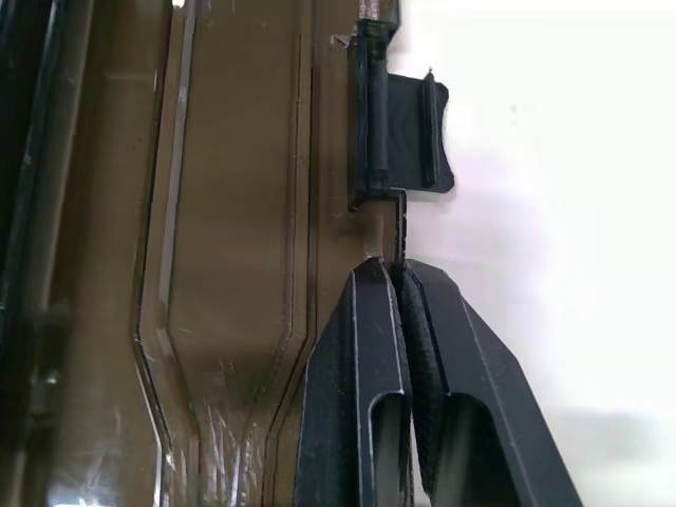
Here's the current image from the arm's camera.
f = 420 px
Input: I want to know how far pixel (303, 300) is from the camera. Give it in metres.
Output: About 0.100 m.
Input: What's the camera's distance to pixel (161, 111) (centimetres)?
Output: Pixel (161, 111) sits about 10.8 cm away.
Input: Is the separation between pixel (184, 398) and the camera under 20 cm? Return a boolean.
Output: true
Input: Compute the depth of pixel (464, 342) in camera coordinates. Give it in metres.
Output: Estimated at 0.066 m.
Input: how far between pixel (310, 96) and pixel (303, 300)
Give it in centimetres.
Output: About 5.6 cm.
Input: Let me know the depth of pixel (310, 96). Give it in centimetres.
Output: Its depth is about 11.3 cm.
